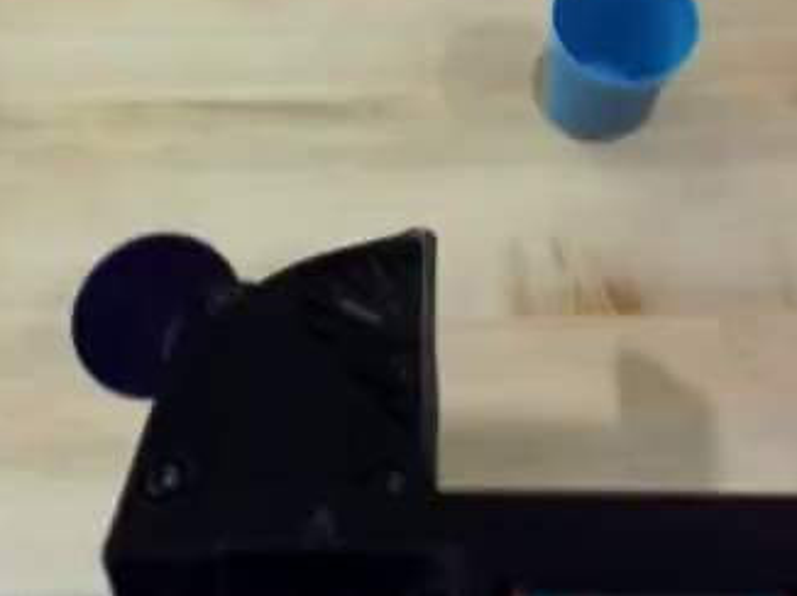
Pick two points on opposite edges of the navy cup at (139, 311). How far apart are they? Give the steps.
Actual span ≈ 7.5 cm
Edge pixels: (93, 375), (194, 237)
Span in the image = √((194 − 93)² + (375 − 237)²) = 171 px
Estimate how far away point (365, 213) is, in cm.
51.8
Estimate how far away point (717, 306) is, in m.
0.502
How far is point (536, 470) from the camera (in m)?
0.472
